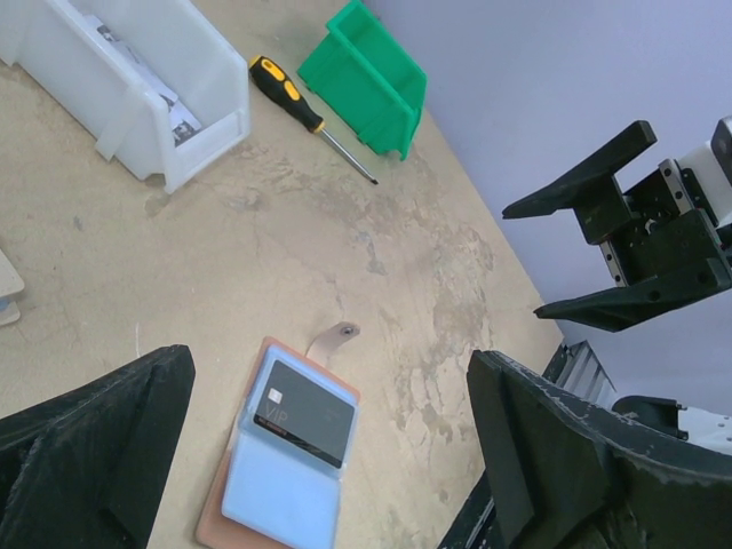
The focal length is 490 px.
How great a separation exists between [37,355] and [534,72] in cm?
76.3

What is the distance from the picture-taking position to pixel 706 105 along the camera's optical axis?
666 millimetres

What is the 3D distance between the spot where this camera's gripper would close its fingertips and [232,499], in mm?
212

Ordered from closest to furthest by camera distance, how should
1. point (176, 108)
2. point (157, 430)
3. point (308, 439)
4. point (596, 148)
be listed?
point (157, 430) → point (308, 439) → point (176, 108) → point (596, 148)

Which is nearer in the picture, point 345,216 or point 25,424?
point 25,424

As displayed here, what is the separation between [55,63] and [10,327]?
0.619 ft

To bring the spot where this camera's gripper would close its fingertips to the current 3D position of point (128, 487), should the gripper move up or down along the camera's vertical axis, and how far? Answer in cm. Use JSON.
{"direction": "down", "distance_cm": 2.0}

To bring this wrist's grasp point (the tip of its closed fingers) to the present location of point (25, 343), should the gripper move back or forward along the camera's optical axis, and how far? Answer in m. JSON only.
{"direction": "forward", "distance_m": 0.135}

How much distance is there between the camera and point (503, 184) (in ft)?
2.793

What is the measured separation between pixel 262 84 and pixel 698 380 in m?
0.772

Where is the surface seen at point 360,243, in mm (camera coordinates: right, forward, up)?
(-6, 547, 35)

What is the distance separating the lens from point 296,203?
503mm

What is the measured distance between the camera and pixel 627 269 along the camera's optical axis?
410 mm

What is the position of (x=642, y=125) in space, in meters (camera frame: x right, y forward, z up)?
(0.205, 0.370, 0.111)

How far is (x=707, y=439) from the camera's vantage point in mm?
497

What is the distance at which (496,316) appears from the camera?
0.690 m

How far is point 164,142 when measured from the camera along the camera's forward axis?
34.2 centimetres

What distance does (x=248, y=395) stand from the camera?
370 millimetres

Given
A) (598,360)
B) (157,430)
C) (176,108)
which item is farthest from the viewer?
(598,360)

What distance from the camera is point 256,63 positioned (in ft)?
1.705

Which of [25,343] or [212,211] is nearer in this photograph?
[25,343]

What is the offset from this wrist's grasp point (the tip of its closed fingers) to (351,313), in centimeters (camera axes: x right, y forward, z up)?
(-0.3, 34.1, -1.4)

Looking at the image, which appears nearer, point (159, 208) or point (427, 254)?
point (159, 208)

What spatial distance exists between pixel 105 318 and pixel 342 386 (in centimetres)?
19.9

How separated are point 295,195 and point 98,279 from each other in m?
0.226

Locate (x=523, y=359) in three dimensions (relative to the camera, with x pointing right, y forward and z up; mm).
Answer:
(218, 689, -118)

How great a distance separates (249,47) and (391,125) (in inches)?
7.47
